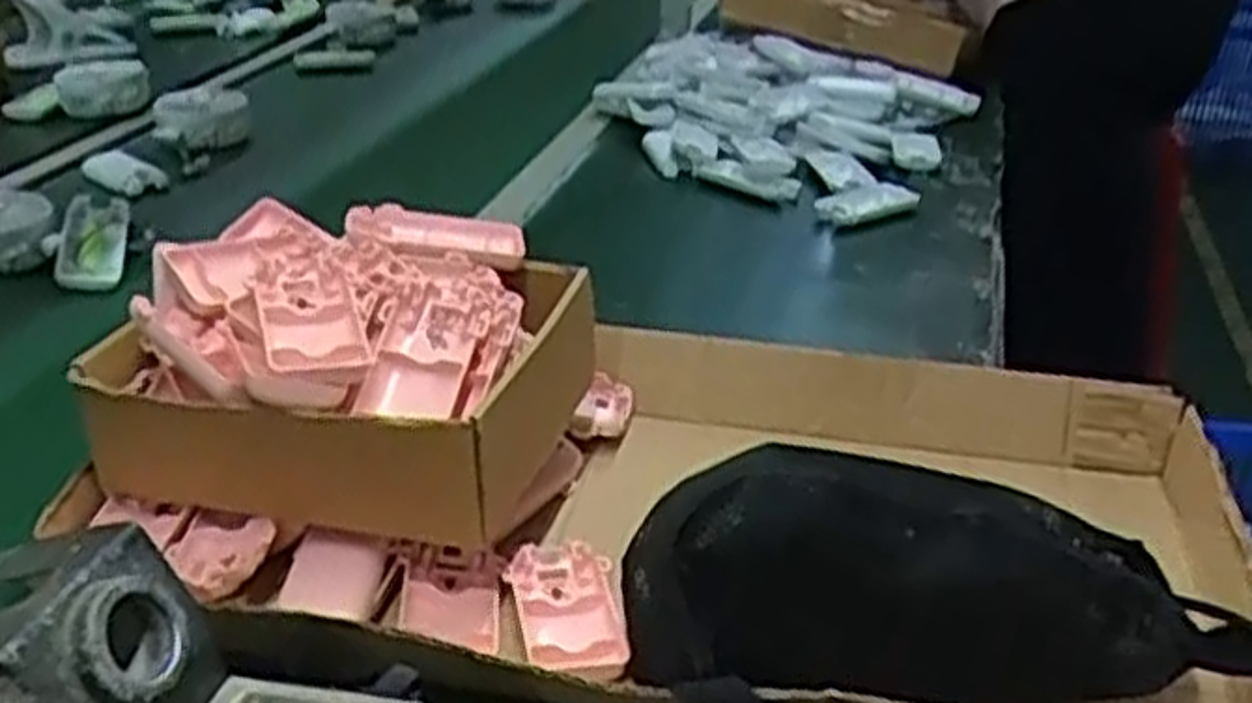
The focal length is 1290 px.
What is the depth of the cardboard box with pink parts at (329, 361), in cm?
67.4
